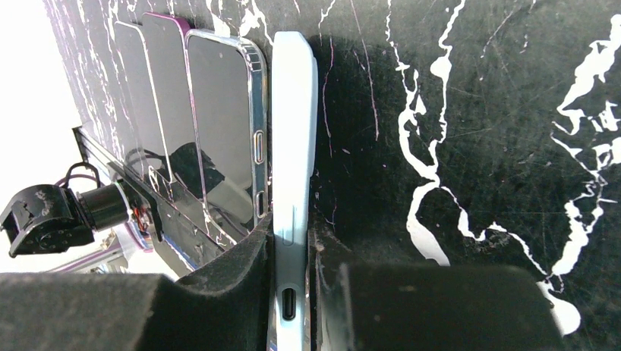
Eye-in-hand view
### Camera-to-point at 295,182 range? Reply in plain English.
The point at 295,182 lies at roughly 10.4 cm from the camera.

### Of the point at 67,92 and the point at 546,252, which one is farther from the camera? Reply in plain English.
Of the point at 546,252 and the point at 67,92, the one sitting further away is the point at 67,92.

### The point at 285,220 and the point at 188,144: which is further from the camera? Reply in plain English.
For the point at 285,220 versus the point at 188,144, the deeper object is the point at 188,144.

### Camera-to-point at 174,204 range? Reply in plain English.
The z-distance from the camera to the point at 174,204 is 36.8 cm.

